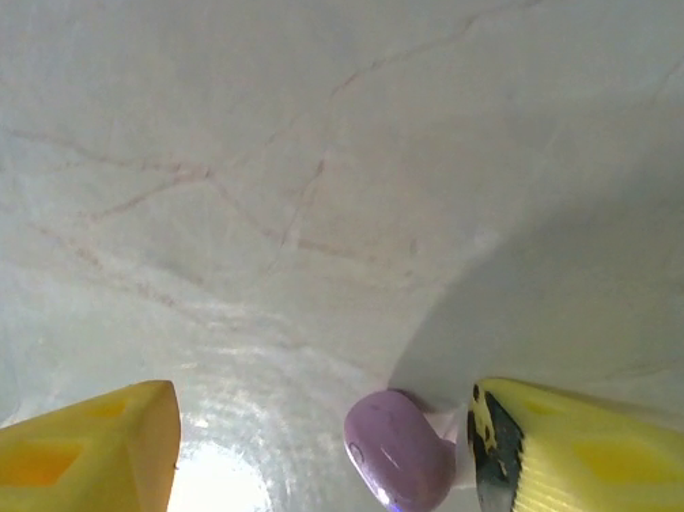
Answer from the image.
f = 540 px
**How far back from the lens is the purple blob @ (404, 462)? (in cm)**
Its depth is about 9.0 cm.

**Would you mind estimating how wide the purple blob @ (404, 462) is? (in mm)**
It measures about 15 mm.

